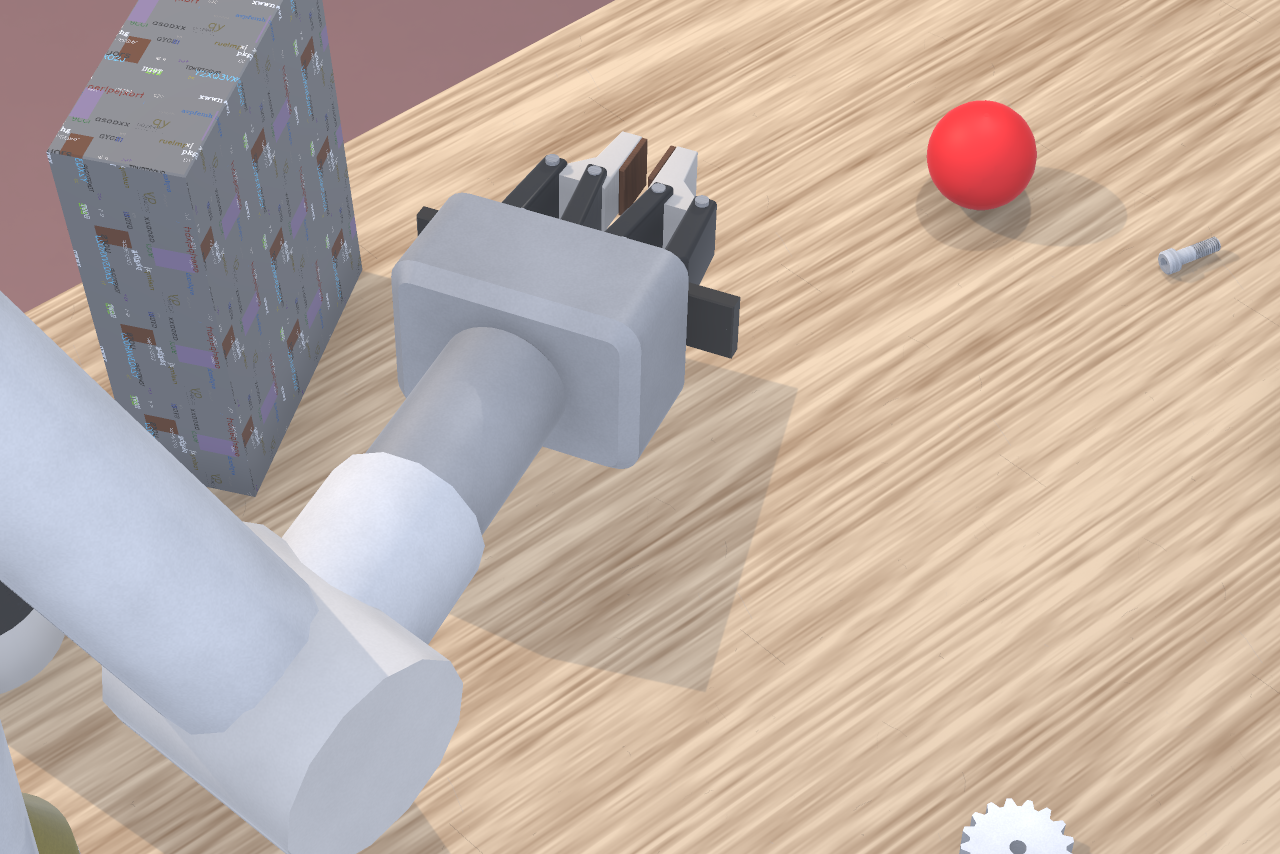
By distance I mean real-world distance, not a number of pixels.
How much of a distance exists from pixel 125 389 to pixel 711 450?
11.01 inches

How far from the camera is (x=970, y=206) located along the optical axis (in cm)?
128.6

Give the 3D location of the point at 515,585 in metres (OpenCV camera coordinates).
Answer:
(-0.058, 0.074, 1.154)

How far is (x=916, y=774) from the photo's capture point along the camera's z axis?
3.560 ft

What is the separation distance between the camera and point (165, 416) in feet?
3.801

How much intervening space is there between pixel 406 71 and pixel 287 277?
1.448 meters

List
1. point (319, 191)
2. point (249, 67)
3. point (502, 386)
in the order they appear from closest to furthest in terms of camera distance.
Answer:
point (502, 386) < point (249, 67) < point (319, 191)

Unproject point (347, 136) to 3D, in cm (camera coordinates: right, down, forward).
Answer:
(-29.7, -29.5, 252.6)

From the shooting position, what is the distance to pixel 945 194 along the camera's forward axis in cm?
128.8

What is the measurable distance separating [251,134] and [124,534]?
540 mm

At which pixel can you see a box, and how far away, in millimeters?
(212, 222), 1065 millimeters

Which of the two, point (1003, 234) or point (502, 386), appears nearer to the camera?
point (502, 386)

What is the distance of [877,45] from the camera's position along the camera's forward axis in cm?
138.9

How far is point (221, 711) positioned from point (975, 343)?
69.5 centimetres

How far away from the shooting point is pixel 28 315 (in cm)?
126.8

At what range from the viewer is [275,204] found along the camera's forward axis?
1137mm

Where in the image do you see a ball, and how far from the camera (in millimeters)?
[981,155], 1263 millimeters

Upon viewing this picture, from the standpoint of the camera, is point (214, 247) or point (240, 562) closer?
point (240, 562)

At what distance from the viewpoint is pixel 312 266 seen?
3.954ft
